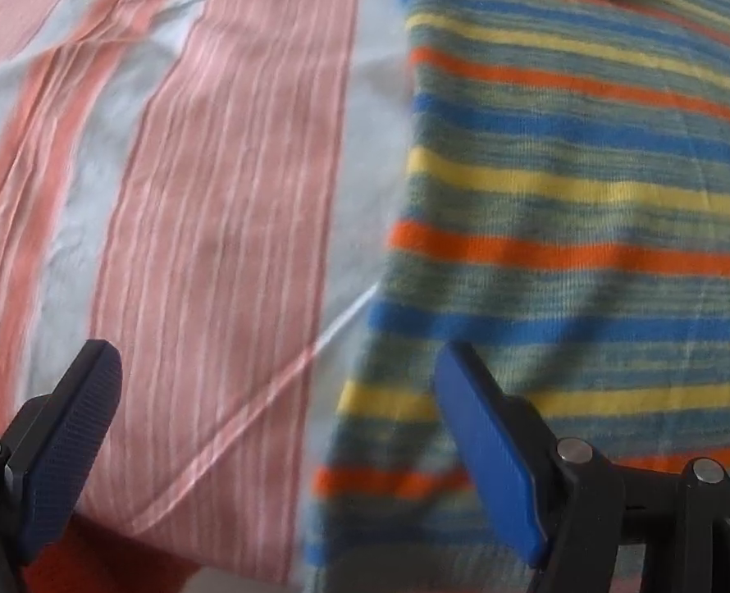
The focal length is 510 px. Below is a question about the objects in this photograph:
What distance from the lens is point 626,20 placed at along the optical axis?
0.225 metres

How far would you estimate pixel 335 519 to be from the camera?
0.475ft

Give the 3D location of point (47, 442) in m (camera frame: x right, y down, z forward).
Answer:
(-0.051, 0.027, 0.070)

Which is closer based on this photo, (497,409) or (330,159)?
(497,409)

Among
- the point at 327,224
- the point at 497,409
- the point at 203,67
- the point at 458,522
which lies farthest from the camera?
the point at 203,67

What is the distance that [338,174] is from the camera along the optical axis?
0.632 feet

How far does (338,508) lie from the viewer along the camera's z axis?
146 mm

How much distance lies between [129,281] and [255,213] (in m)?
0.054

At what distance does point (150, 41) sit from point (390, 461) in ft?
0.745

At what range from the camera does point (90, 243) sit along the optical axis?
178 mm

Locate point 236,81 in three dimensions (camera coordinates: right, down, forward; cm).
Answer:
(-5.7, -9.8, 21.0)

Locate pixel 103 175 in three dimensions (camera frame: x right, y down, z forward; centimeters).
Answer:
(-11.1, -5.0, 19.0)

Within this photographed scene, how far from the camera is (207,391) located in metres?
0.159

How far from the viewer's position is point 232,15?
22.7 cm

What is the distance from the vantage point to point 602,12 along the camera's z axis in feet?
0.744

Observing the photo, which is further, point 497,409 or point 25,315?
point 25,315

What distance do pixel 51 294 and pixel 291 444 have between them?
4.26 inches

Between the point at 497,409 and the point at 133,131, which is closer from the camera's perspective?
the point at 497,409

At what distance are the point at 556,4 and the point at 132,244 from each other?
0.243m

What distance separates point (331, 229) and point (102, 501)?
0.429 feet

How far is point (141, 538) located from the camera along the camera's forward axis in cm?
15.9

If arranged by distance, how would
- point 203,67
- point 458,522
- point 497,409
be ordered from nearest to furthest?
1. point 497,409
2. point 458,522
3. point 203,67

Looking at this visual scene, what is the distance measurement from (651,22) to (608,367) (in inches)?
8.05
